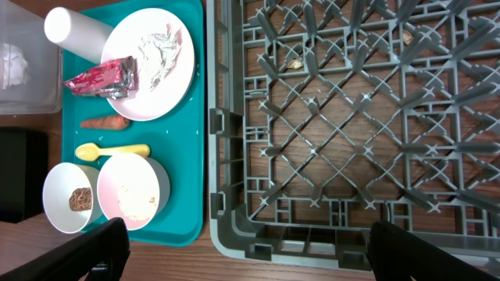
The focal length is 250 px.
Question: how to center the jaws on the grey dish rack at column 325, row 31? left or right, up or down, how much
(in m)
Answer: Right by 0.100 metres; up by 0.062 metres.

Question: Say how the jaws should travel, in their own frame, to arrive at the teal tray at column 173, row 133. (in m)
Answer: Left by 0.125 metres; down by 0.093 metres; forward by 0.310 metres.

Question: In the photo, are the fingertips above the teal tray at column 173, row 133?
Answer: No.

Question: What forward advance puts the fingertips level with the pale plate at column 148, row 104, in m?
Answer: 0.333 metres.

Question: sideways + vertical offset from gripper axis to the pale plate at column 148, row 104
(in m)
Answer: Left by 0.166 metres; down by 0.050 metres.

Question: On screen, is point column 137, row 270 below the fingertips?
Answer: Yes.

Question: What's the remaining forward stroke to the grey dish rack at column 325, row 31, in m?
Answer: 0.288 metres.

